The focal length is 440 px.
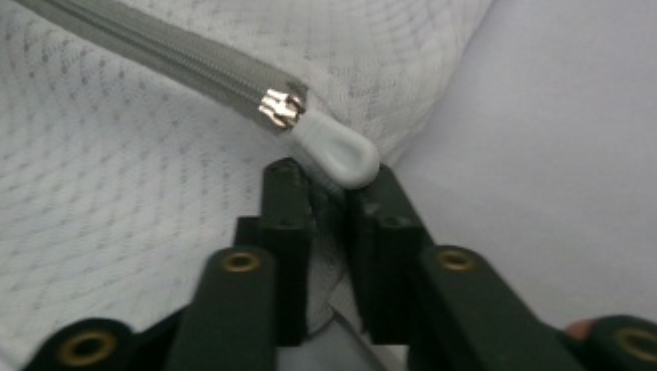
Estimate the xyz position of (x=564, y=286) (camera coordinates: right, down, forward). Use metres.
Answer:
(0.055, 0.023, 0.105)

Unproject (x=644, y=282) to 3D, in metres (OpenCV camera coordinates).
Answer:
(0.073, 0.022, 0.105)

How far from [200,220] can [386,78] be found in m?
0.062

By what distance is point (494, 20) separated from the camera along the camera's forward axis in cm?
15.2

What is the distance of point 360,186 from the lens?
0.084 m

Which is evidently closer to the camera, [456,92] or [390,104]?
[390,104]

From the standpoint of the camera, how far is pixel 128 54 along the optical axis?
104 millimetres

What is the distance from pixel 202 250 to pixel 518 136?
9.3 centimetres

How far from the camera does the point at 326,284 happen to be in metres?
0.090

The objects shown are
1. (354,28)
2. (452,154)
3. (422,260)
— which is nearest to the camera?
(422,260)

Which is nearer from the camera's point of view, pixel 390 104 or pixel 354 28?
pixel 390 104

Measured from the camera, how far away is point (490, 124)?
0.130 metres

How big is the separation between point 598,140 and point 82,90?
0.146m

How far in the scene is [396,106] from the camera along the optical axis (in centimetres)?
11.4

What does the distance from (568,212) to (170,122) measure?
4.15 inches

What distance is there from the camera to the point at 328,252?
0.298 ft

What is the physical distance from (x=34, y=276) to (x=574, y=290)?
0.415ft

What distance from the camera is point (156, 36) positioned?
0.101 m

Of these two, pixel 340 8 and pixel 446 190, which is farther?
pixel 340 8

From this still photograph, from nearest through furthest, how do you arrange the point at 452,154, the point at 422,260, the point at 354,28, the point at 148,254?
1. the point at 422,260
2. the point at 148,254
3. the point at 452,154
4. the point at 354,28

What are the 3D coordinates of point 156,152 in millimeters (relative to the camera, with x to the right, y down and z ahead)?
(-46, -9, 114)

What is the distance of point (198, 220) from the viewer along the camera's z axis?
10.7 centimetres

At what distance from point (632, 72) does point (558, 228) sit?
0.063 metres
